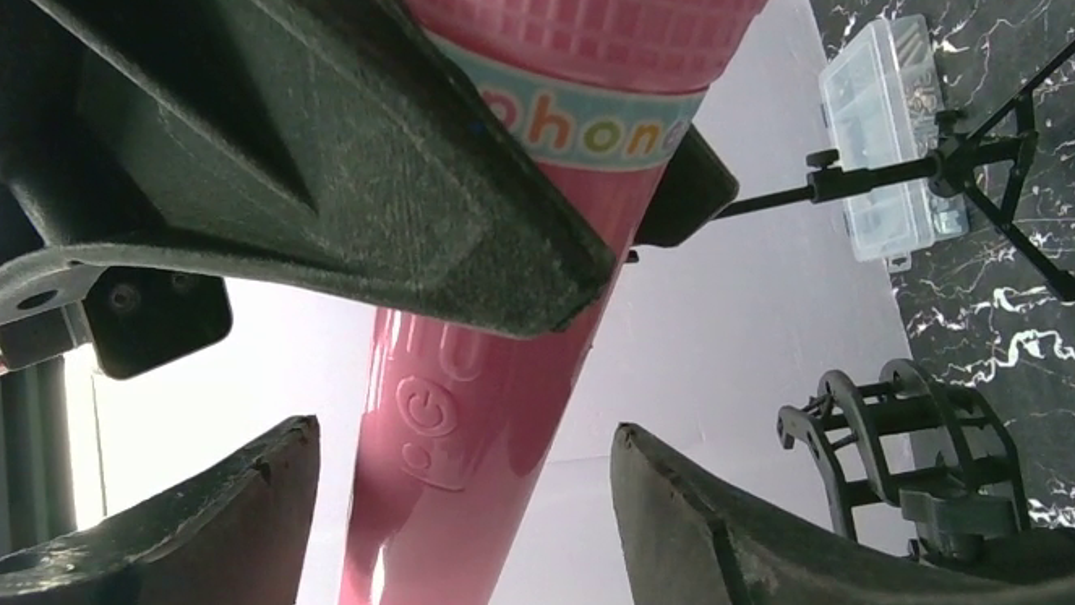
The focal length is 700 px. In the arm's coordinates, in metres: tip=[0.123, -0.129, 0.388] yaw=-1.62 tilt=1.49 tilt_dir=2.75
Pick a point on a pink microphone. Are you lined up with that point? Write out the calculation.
Pink microphone: pixel (594, 38)
Spot straight below the gripper: right of the image
Gap right in the image ≈ -0.078 m
Gap up in the image ≈ 0.046 m
Image right, in the arm's axes = (cos(yaw), sin(yaw)) = (cos(-1.62), sin(-1.62)) = (-0.049, -0.999)
Image up, in the arm's axes = (-sin(yaw), cos(yaw)) = (0.999, -0.049)
Move = gap right · image right + gap up · image up = -0.078 · (-0.049, -0.999) + 0.046 · (0.999, -0.049) = (0.050, 0.076) m
Target = tip + move = (0.123, -0.129) + (0.050, 0.076) = (0.173, -0.053) m
Length of the move = √(0.050² + 0.076²) = 0.091 m
Lined up (within 0.02 m)? 0.091 ≥ 0.02, so no
